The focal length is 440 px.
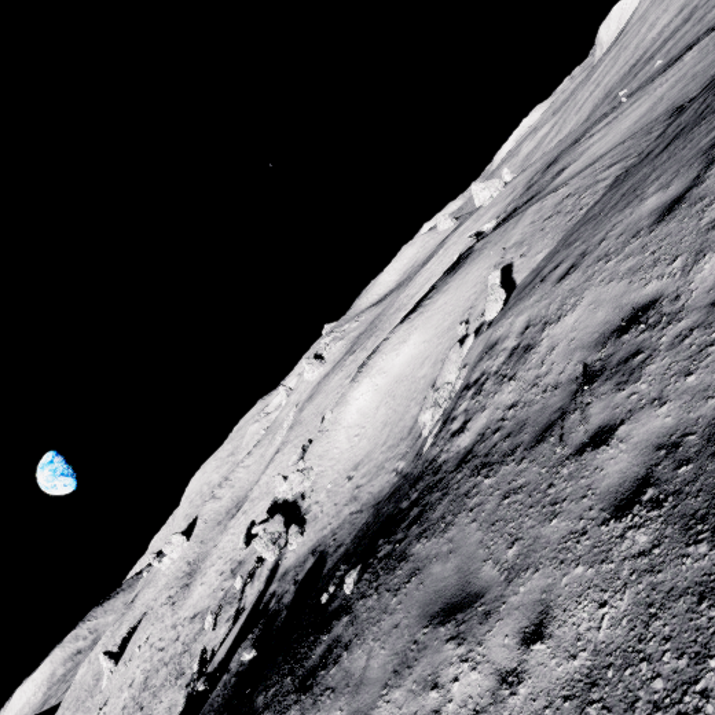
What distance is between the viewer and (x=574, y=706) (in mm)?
3029

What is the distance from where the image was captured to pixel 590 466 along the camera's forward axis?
14.6ft

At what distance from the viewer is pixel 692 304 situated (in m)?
4.76

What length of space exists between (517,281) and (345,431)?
1089cm

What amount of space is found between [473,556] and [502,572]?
0.73 m

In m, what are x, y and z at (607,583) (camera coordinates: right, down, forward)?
(1.89, 1.69, 3.34)

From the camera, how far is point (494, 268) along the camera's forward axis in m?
14.7

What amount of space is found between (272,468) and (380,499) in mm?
34337

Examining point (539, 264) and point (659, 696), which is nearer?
point (659, 696)

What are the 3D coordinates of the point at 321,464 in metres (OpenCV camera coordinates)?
(-1.62, 4.86, 20.73)

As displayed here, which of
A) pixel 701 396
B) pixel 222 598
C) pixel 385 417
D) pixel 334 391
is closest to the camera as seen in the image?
pixel 701 396

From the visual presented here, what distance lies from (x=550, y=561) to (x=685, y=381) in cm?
210

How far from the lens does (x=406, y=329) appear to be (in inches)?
817

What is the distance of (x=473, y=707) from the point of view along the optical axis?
3766mm

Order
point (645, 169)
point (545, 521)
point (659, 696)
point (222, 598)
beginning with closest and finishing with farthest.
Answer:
point (659, 696) < point (545, 521) < point (645, 169) < point (222, 598)

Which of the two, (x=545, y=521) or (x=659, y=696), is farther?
(x=545, y=521)

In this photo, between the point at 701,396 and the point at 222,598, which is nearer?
the point at 701,396

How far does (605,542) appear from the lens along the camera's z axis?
11.9 ft

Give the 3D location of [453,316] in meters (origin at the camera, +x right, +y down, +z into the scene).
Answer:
(3.49, -1.50, 15.71)

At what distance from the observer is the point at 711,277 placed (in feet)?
15.5

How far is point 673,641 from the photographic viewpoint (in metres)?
2.61

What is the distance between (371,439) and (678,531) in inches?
581

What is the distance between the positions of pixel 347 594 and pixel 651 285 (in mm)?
7009
